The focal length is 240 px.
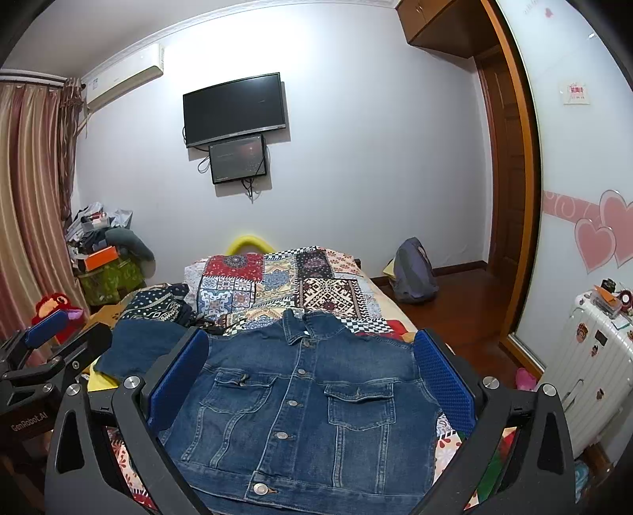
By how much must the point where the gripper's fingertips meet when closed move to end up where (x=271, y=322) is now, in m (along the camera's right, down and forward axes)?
(-0.102, 0.126, 0.512)

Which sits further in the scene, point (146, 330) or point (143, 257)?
point (143, 257)

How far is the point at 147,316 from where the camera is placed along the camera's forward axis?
1.719 ft

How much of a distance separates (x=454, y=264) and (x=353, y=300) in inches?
63.44

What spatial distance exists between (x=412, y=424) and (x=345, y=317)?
424 millimetres

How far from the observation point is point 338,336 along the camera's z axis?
57.6 centimetres

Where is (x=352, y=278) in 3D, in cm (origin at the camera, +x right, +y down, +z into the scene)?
(16.3, 6.1, 89.9)

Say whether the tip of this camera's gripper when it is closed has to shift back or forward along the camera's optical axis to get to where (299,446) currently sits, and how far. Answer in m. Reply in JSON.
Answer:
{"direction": "forward", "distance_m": 0.125}

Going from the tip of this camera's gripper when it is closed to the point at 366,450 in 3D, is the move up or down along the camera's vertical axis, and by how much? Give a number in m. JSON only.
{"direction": "down", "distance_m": 0.218}

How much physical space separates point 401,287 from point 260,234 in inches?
42.08

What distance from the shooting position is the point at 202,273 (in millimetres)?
907

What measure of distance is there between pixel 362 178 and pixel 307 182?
0.398 m

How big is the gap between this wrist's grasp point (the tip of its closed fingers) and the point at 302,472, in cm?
23.3

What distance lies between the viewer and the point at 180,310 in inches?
22.59

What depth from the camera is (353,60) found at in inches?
51.53

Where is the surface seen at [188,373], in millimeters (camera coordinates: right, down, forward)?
(-49, 45, 83)

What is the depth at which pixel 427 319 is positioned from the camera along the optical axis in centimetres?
139.2

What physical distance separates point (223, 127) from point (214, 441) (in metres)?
1.674

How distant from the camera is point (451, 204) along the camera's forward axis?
172.5 cm

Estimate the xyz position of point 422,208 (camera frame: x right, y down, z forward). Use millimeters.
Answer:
(893, -419, 1730)

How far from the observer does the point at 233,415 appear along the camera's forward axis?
315 mm

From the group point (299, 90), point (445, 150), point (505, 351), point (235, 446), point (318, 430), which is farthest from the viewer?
point (445, 150)

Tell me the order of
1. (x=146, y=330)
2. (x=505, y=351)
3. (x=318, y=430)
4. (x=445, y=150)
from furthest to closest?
1. (x=445, y=150)
2. (x=505, y=351)
3. (x=146, y=330)
4. (x=318, y=430)

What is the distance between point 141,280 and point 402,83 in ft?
8.501

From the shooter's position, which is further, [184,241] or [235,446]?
[184,241]

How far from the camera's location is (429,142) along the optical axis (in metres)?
1.550

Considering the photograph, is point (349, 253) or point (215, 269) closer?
point (215, 269)
